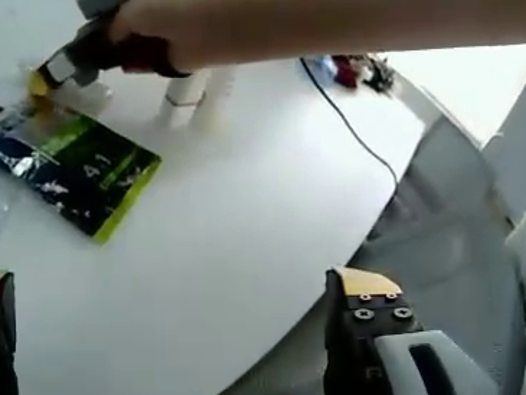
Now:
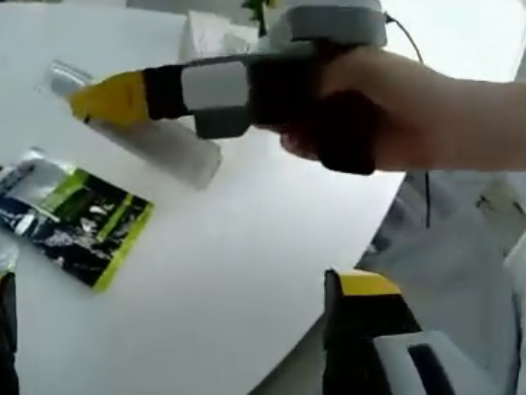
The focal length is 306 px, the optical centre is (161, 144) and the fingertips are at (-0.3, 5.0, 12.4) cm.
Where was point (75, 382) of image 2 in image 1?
[70, 344]
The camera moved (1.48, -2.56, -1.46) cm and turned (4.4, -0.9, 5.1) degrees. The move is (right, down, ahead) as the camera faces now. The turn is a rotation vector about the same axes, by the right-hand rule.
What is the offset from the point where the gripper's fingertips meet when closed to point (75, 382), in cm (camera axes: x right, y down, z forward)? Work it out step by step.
Match in image 1: (70, 344)
Lens distortion: too large to triangulate
Estimated depth: about 15.3 cm
Right of the camera: about -5.8 cm
Down from the camera: about 16.0 cm
Offset = (right, down, depth) - fingertips = (-5.8, 16.0, 15.3) - (-0.3, 5.0, 12.4) = (-5.5, 11.0, 2.9) cm
Would the fingertips close on that exact spot? no
